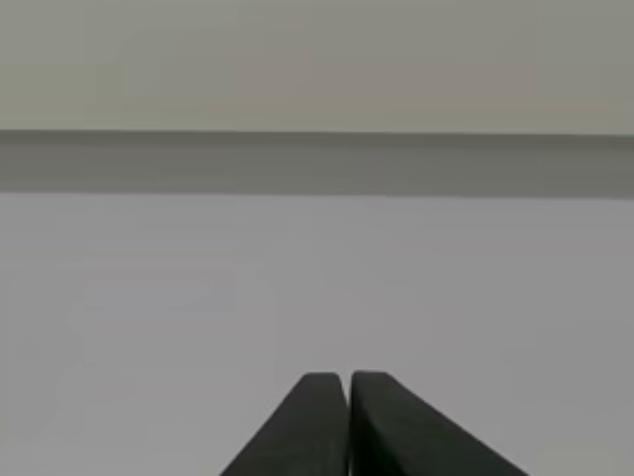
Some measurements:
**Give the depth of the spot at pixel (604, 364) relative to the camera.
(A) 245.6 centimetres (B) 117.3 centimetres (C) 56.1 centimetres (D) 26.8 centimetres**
C

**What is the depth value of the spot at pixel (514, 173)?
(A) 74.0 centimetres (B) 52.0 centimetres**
B

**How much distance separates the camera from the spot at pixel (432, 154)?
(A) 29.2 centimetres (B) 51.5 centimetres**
B

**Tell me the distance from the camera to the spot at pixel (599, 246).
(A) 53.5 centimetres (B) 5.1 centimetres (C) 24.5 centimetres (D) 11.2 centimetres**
A

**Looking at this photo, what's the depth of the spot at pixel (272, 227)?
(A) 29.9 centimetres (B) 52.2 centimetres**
B

